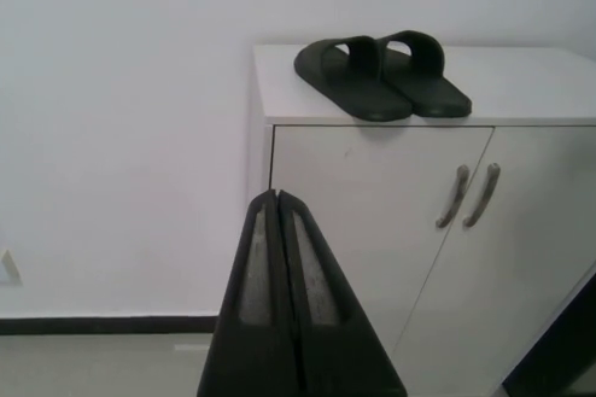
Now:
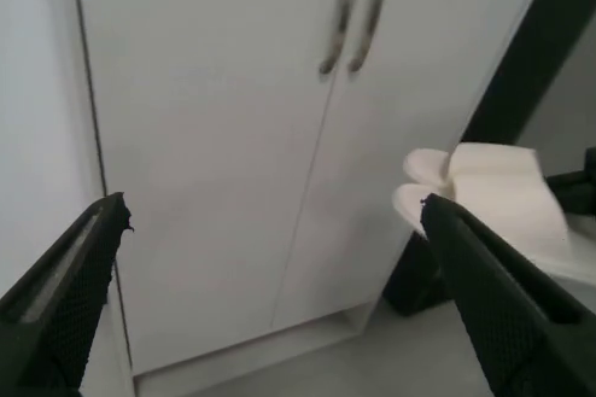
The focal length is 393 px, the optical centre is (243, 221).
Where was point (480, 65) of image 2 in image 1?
out of view
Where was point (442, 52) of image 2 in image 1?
[562, 212]
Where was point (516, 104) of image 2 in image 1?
out of view
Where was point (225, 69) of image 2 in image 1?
[361, 223]
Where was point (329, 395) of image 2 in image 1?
out of view
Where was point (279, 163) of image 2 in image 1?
[396, 279]
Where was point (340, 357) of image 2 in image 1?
out of view
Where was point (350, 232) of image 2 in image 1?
[458, 335]
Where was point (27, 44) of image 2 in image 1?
[232, 157]
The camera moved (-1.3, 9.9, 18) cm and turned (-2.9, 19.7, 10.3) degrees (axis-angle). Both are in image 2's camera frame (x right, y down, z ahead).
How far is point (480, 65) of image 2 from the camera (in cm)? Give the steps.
Match in image 1: out of view, so can't triangulate
Estimated depth ≈ 50.7 cm
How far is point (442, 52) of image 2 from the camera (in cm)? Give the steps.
Match in image 1: (562, 212)
Lens distortion: too large to triangulate
Estimated depth ≈ 46.1 cm
